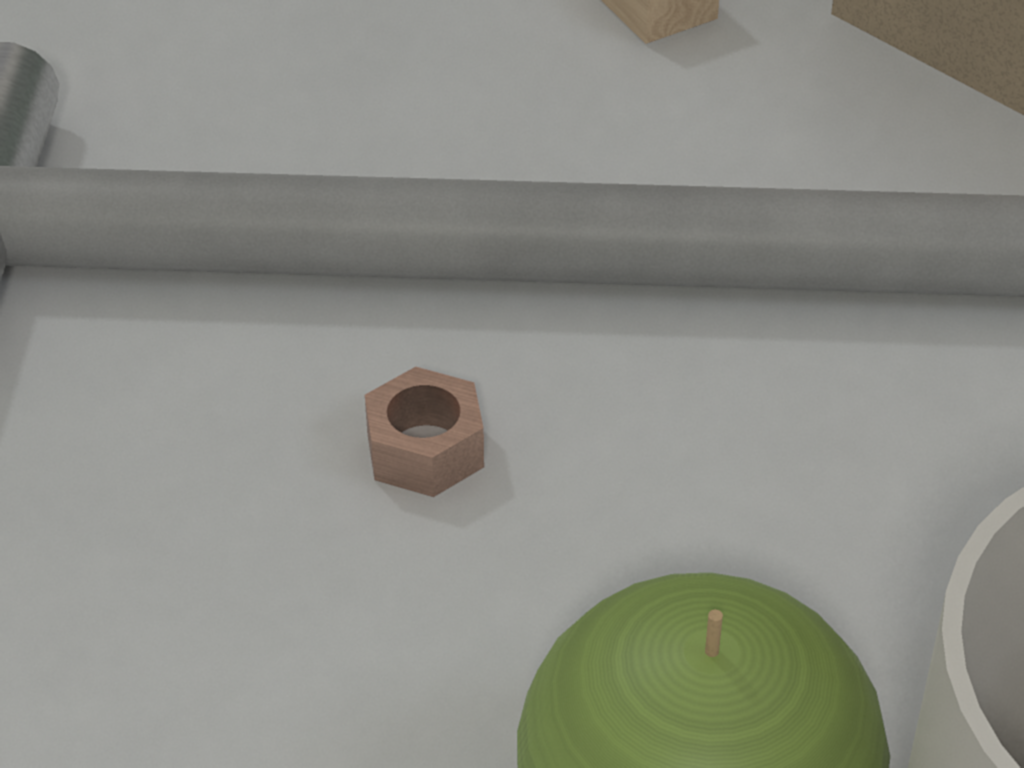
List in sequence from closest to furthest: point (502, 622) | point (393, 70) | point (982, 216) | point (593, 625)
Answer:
point (593, 625)
point (502, 622)
point (982, 216)
point (393, 70)

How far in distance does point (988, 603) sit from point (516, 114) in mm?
263

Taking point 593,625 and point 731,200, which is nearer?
point 593,625

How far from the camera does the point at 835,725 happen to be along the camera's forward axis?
38.5 cm

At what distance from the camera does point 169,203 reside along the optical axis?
0.54 meters

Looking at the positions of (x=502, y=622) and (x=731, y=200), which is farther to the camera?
(x=731, y=200)

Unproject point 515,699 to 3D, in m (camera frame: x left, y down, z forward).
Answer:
(-0.001, 0.066, 0.459)

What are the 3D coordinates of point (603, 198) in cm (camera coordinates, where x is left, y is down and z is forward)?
(-2.2, -4.5, 53.5)

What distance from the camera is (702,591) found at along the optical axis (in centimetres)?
40.0

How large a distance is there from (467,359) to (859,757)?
17.6 centimetres

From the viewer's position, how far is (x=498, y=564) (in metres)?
0.48

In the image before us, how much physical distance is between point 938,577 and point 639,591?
0.344 ft

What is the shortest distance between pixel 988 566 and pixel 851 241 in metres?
0.18

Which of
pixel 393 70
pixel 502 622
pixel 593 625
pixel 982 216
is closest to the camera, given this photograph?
pixel 593 625

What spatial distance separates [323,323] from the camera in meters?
0.54

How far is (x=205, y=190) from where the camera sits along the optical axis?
0.54m

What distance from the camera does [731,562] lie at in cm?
48.5

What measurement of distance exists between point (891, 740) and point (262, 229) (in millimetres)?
197

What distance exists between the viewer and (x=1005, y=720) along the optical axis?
1.355 ft

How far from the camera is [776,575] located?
0.48 metres

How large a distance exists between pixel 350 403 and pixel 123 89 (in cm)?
14.1

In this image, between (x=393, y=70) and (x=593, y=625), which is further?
(x=393, y=70)

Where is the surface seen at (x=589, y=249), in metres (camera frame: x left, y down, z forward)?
(-0.019, -0.033, 0.533)
